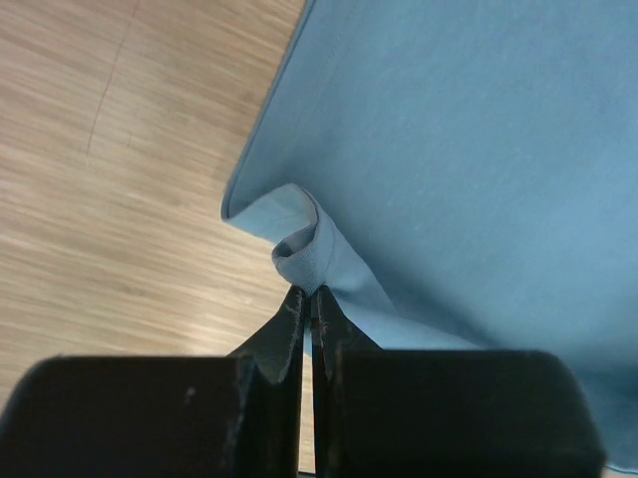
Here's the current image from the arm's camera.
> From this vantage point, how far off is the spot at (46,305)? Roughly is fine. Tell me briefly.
The distance between the lens and the spot at (46,305) is 24 cm.
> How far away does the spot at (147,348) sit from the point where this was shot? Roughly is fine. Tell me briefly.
The spot at (147,348) lies at roughly 27 cm from the camera.
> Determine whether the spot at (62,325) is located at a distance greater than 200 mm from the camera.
Yep
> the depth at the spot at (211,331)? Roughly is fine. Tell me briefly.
From where the picture was taken, the spot at (211,331) is about 27 cm away.
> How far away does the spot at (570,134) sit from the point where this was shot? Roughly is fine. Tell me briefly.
The camera is separated from the spot at (570,134) by 22 cm.
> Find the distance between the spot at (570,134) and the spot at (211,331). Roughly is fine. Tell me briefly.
The estimated distance from the spot at (211,331) to the spot at (570,134) is 25 cm.
